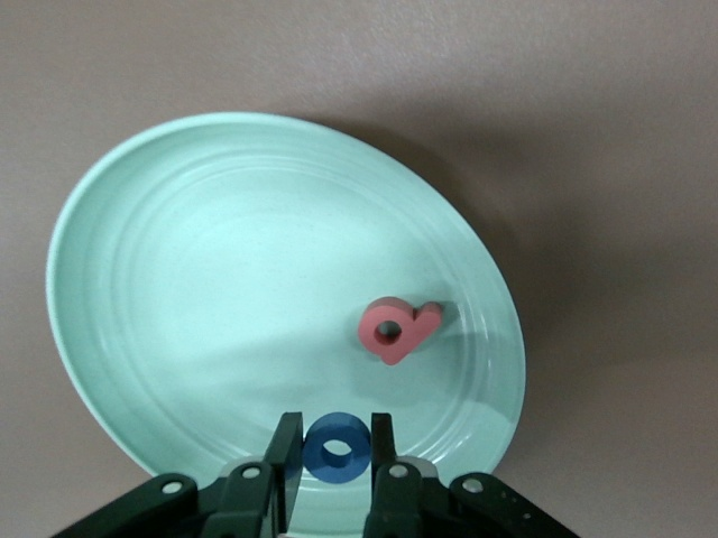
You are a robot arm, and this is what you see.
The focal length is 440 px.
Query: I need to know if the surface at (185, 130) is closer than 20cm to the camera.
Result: yes
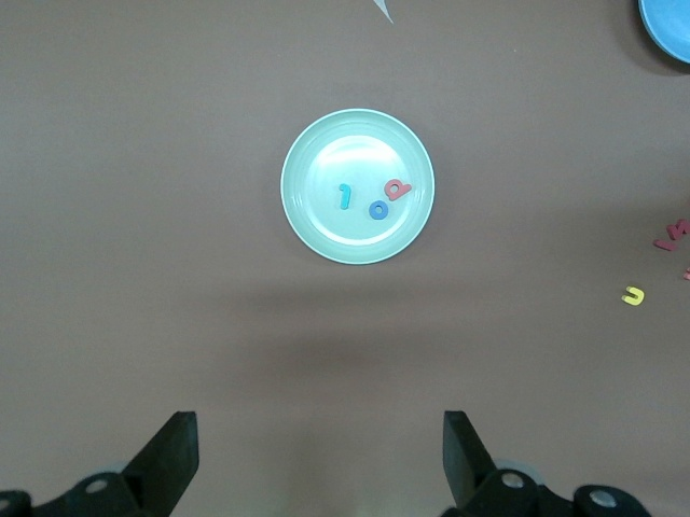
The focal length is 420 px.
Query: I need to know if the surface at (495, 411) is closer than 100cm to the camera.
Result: yes
